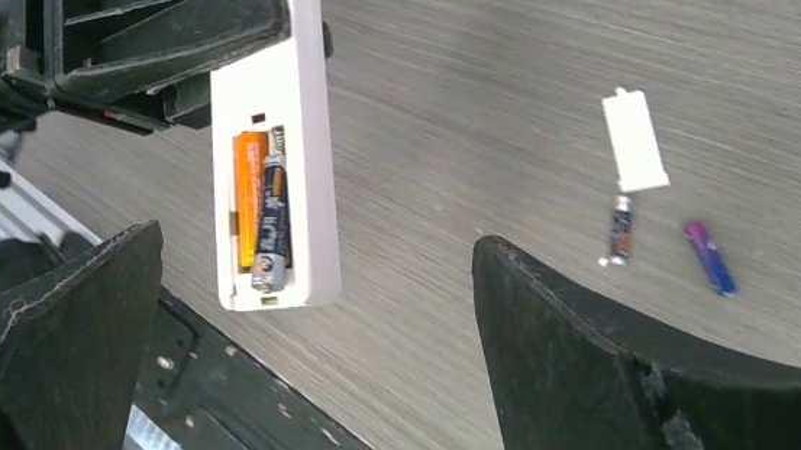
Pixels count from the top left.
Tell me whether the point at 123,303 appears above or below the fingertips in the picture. The point at 123,303 appears below the fingertips in the picture.
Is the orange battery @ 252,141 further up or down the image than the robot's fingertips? The orange battery @ 252,141 is further up in the image.
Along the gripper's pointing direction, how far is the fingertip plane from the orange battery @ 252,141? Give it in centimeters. Still 5.2 cm.
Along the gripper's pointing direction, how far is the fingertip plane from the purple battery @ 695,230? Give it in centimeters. Still 12.4 cm.
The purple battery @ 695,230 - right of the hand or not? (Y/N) Y
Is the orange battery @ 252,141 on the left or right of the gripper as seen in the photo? Hmm, left.
